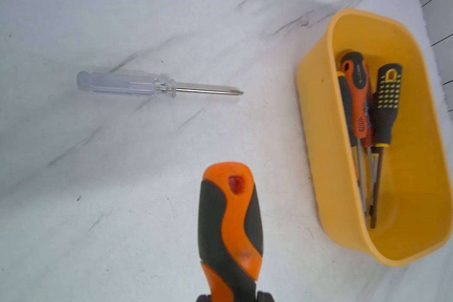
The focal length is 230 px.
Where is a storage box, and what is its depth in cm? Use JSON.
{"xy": [322, 167], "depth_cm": 23.8}
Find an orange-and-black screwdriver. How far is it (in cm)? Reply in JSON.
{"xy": [231, 223], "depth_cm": 7.6}
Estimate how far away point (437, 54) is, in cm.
46.2
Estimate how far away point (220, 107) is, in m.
0.23
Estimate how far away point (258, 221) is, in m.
0.08
